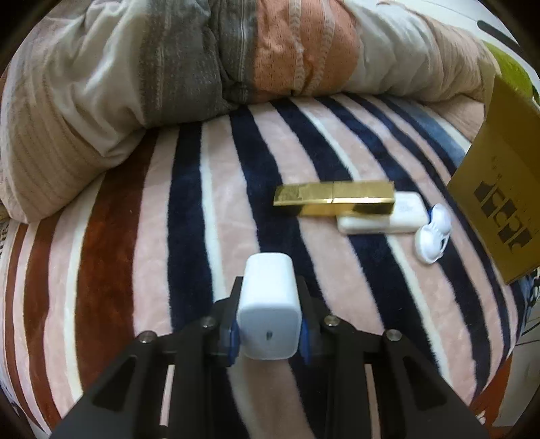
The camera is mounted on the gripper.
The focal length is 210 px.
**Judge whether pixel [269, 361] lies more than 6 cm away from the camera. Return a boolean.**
True

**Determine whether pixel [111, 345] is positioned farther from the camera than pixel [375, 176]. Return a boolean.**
False

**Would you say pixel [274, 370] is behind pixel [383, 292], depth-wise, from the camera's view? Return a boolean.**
False

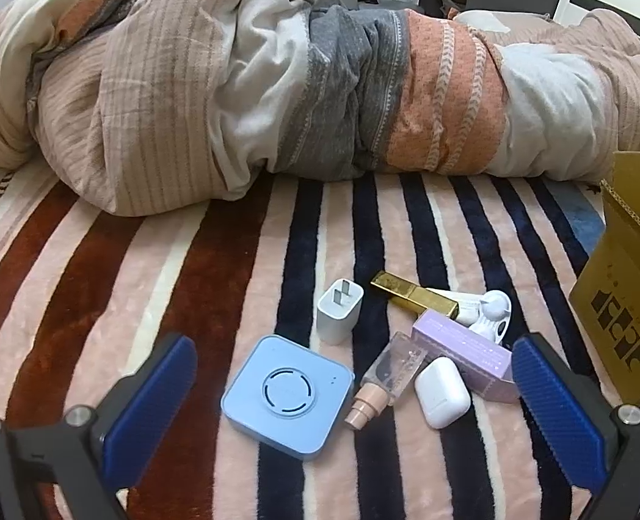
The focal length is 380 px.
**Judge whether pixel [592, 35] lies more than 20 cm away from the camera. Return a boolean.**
True

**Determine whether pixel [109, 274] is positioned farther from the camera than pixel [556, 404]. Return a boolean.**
True

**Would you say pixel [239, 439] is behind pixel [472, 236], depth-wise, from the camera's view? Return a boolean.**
False

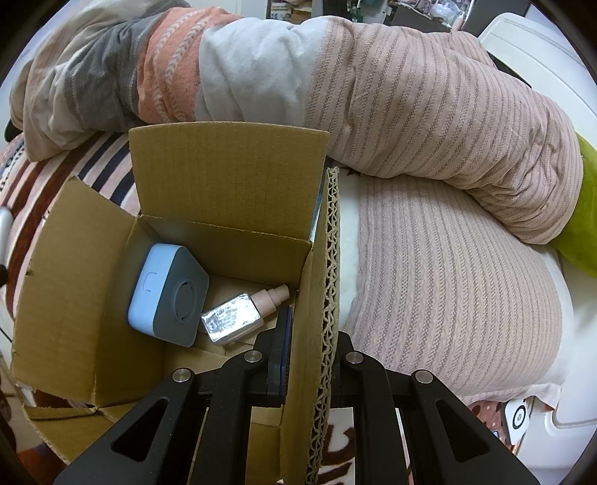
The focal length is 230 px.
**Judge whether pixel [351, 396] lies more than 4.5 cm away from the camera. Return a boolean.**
True

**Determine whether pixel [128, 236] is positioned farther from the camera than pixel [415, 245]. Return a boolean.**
False

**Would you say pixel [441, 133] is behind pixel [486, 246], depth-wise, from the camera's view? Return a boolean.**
False

